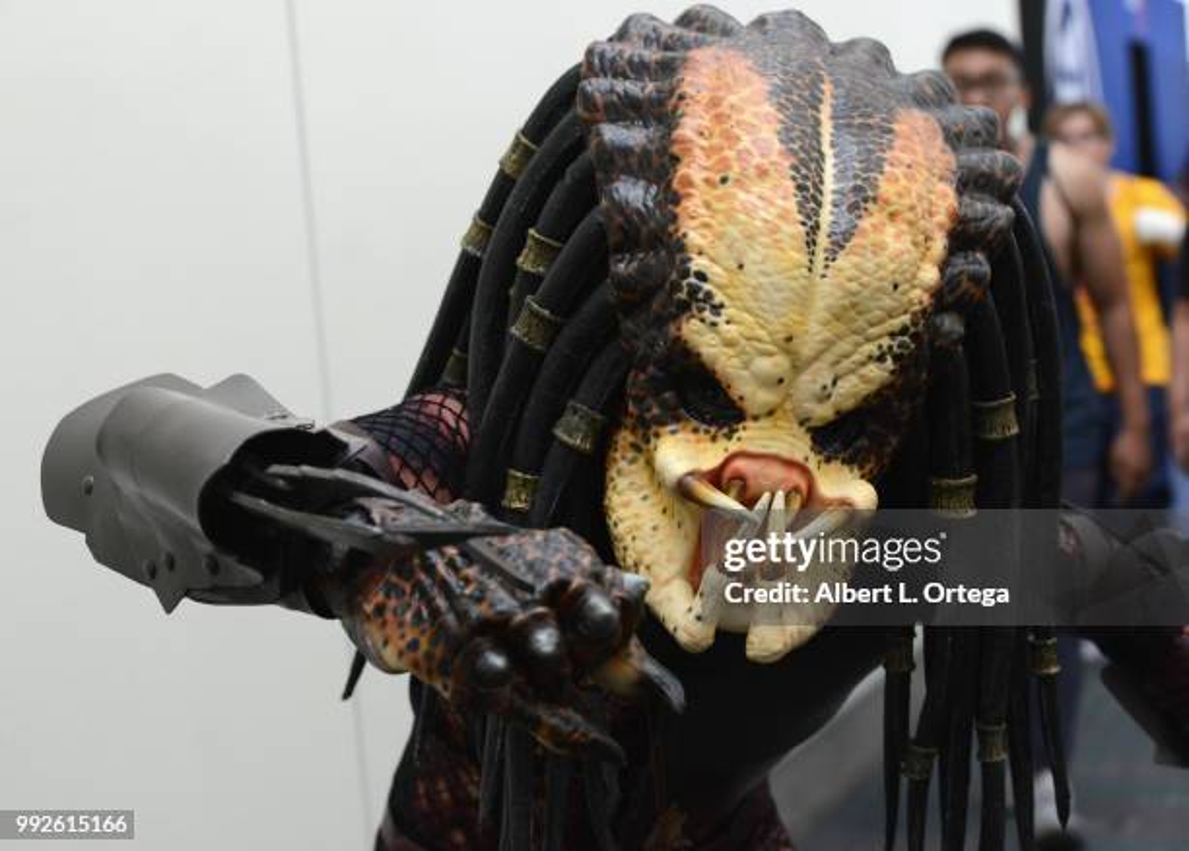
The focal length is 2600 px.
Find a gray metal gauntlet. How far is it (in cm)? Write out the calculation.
Position in the image: (185, 484)
Edges: (45, 461), (368, 453)
Size in pixels = √((368 - 45)² + (461 - 453)²) = 323 px
Actual size ≈ 19.0 cm
Distance from the camera = focal length · actual size / size in pixels = 2600 · 19.0 / 323 = 152.9 cm
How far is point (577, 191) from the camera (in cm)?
166.4
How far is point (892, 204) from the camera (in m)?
1.592
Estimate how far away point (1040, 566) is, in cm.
181.1
